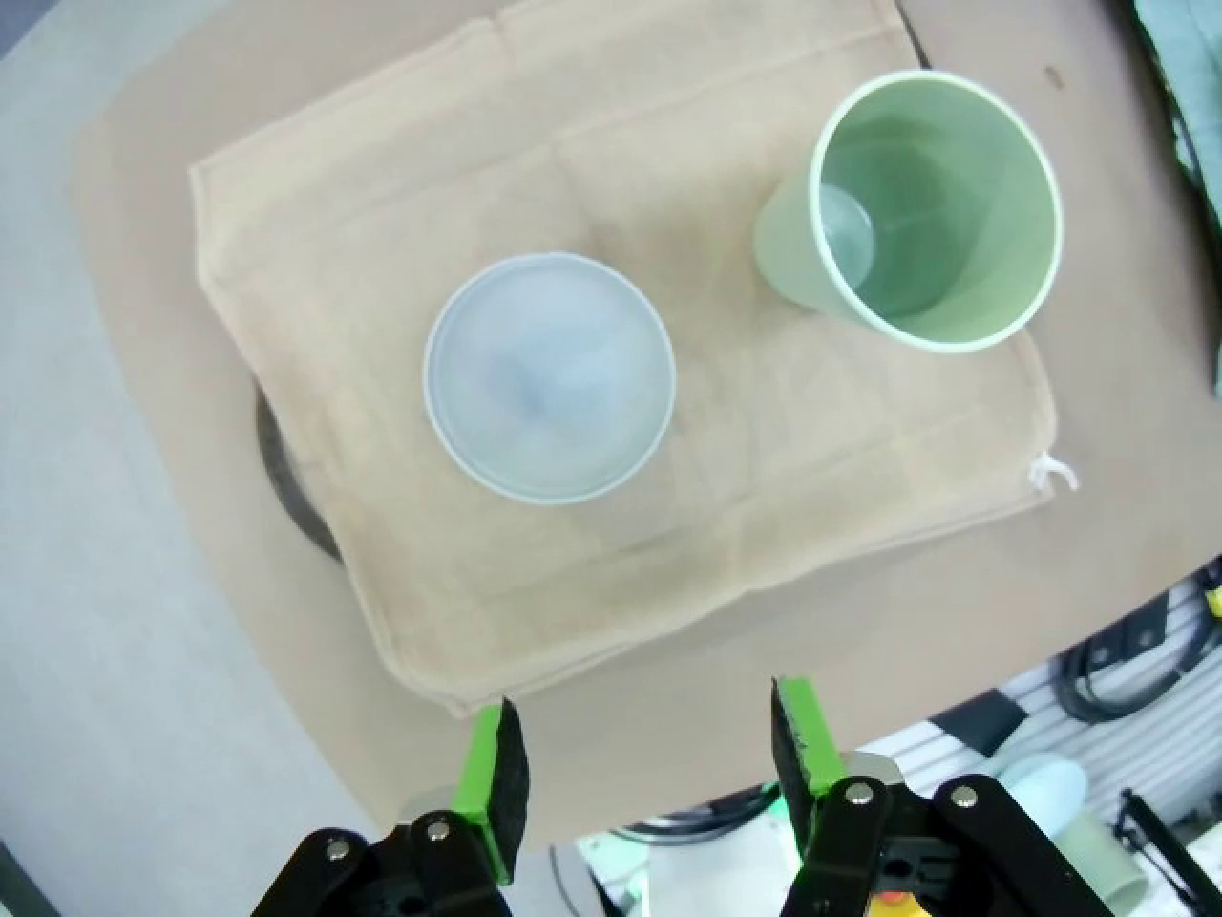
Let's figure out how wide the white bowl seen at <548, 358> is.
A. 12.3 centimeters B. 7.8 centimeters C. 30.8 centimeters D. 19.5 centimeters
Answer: A. 12.3 centimeters
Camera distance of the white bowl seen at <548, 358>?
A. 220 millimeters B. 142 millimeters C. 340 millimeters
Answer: C. 340 millimeters
